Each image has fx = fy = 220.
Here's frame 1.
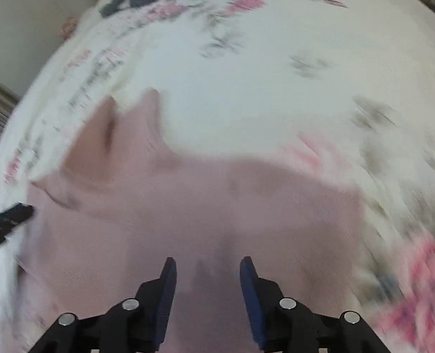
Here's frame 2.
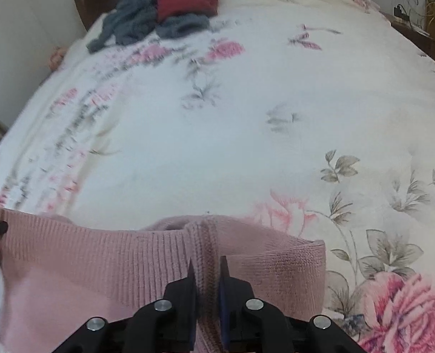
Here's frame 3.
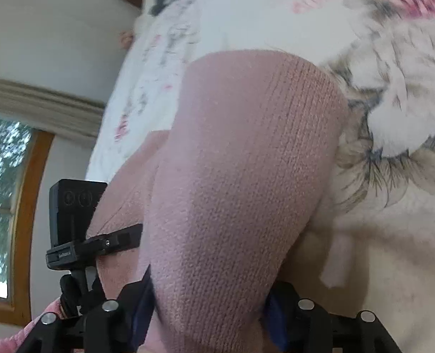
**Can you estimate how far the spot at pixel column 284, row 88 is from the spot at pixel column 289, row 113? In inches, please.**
0.5 inches

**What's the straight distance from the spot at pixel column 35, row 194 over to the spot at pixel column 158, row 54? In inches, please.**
49.4 inches

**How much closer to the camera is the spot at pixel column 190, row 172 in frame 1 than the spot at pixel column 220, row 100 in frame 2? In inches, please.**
5.1 inches

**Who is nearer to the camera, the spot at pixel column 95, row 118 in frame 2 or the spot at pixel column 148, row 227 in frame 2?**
the spot at pixel column 148, row 227 in frame 2

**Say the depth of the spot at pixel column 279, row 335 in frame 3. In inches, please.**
2.5 inches

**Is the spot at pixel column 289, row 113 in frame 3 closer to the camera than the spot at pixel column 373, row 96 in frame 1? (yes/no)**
yes

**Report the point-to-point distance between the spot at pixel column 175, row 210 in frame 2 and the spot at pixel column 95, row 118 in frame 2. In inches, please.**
13.9 inches

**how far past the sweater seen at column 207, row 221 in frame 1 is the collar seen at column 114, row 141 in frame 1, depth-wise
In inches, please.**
4.1 inches

